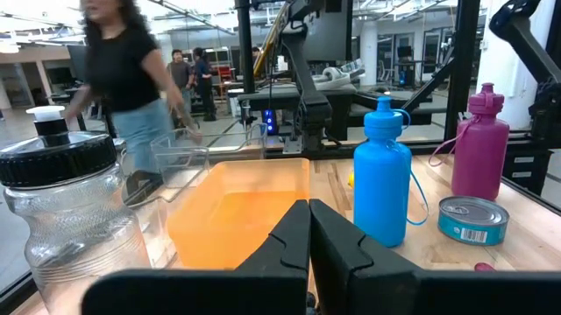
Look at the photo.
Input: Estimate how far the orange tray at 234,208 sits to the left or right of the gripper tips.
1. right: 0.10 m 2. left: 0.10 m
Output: 2
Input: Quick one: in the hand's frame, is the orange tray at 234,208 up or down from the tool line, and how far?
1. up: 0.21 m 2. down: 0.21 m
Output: 2
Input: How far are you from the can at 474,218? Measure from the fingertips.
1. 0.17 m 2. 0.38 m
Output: 2
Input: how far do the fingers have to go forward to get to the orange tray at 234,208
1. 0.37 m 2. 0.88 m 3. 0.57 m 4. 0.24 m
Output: 1
